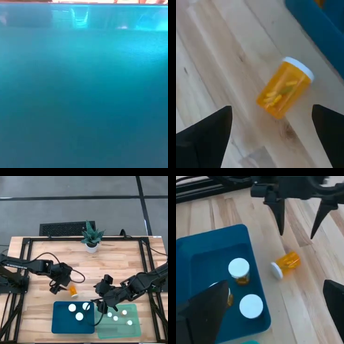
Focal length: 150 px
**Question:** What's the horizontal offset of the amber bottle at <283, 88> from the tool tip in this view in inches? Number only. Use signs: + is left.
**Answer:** -0.8

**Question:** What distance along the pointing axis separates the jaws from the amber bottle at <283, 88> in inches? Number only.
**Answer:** 2.6

